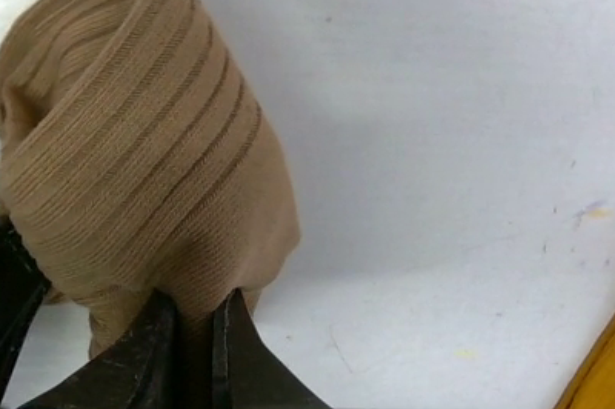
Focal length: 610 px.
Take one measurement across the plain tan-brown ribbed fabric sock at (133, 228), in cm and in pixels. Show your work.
Real size: about 6.0 cm
Opposite edges: (52, 279), (276, 140)
Size in pixels = sqrt((276 - 52)^2 + (279 - 140)^2) = 264 px
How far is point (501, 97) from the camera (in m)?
0.182
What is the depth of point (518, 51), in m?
0.177
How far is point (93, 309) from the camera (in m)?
0.144
